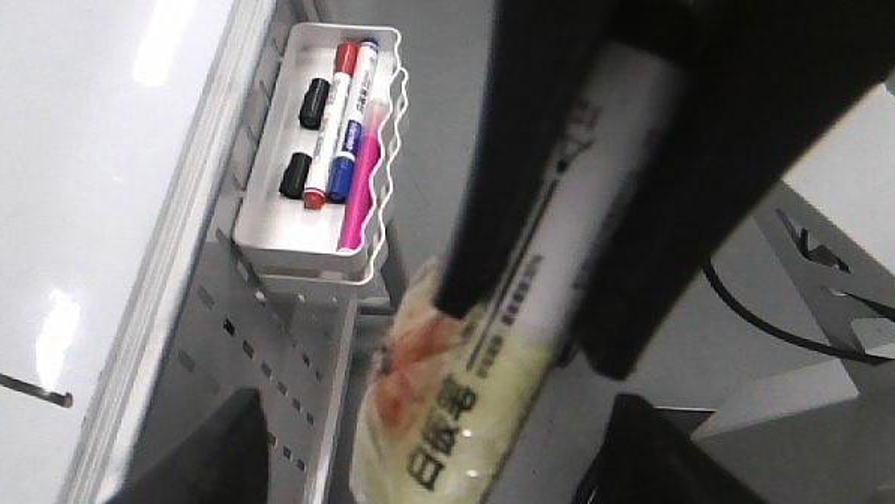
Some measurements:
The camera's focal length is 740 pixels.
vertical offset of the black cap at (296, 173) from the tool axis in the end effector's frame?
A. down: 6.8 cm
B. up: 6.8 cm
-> A.
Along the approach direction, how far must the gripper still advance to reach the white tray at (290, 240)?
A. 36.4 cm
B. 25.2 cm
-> A.
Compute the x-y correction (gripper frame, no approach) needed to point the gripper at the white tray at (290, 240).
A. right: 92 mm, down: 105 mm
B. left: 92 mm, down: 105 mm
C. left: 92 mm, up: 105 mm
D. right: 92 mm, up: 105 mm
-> B.
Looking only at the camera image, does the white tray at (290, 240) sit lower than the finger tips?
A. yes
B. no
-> B.
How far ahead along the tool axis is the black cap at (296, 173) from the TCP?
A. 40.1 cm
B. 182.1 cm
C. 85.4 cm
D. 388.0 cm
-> A.
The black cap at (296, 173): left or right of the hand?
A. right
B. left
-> B.
